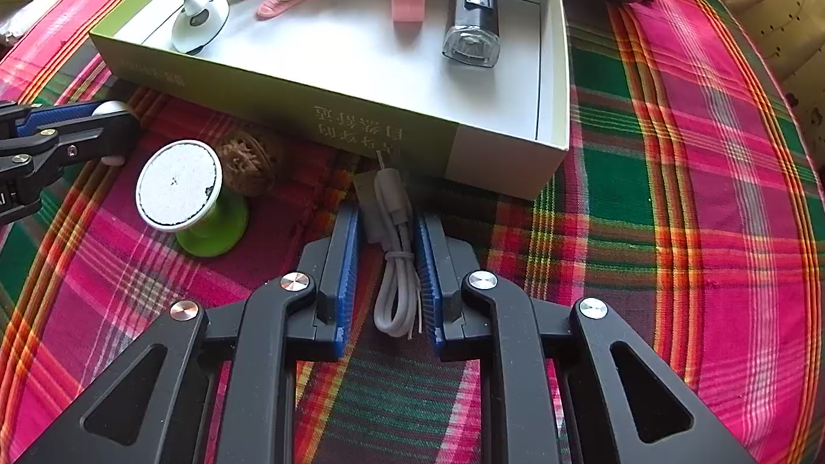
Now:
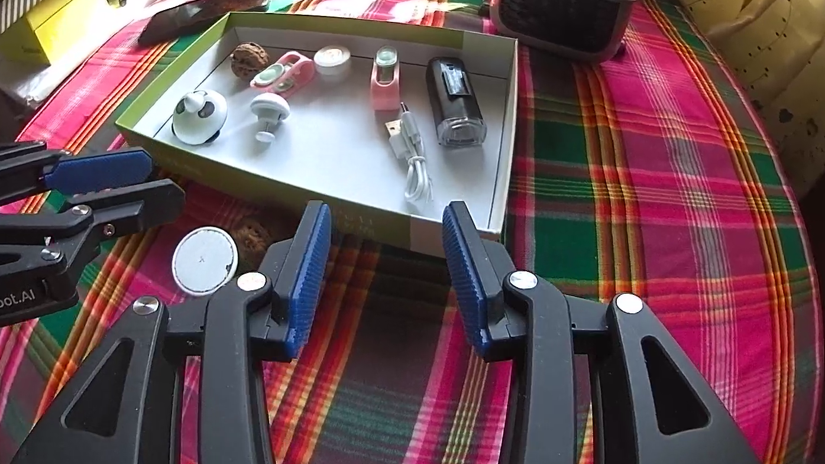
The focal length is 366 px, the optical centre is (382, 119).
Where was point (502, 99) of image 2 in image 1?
[536, 21]
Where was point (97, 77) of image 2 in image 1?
[79, 3]
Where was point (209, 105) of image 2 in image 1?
[203, 12]
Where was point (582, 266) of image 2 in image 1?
[637, 208]
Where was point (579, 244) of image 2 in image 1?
[632, 183]
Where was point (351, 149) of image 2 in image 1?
[367, 61]
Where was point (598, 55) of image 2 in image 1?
out of view
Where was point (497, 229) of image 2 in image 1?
[564, 145]
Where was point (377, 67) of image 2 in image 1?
out of view
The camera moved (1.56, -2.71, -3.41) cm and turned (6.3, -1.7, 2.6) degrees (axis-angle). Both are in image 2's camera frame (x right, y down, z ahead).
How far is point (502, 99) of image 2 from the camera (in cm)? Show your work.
Match in image 1: (536, 21)
Lens distortion: too large to triangulate
Depth by eye ≈ 23.9 cm
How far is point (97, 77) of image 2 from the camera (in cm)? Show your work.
Match in image 1: (79, 3)
Lens distortion: too large to triangulate
Depth by eye ≈ 31.4 cm
